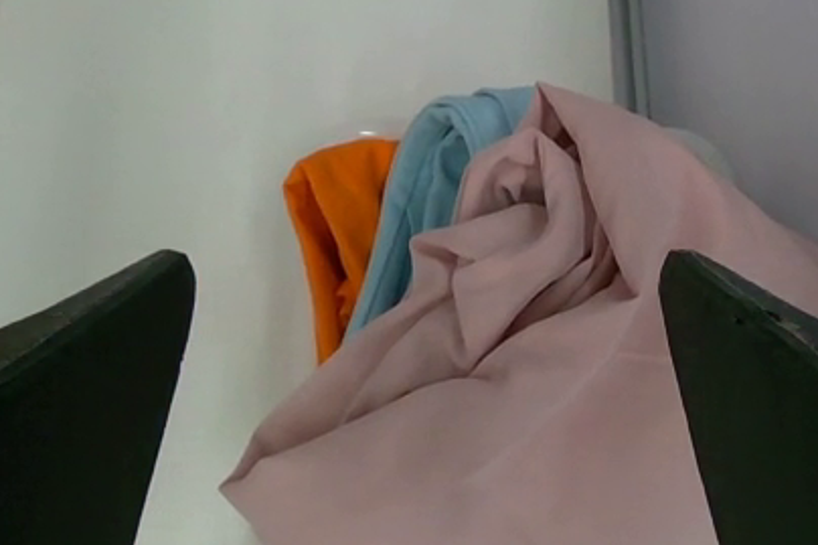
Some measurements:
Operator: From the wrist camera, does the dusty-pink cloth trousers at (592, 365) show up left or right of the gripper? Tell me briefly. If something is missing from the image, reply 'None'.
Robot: Right!
